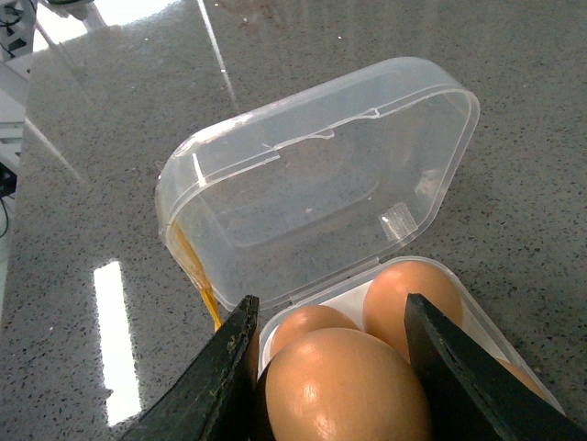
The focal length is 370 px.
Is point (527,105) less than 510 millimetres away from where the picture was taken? yes
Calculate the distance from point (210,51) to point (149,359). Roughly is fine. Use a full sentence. The segment joining point (210,51) and point (149,359) has a length of 375 millimetres.
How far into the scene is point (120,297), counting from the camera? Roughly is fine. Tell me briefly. Point (120,297) has a depth from the camera of 243 millimetres.
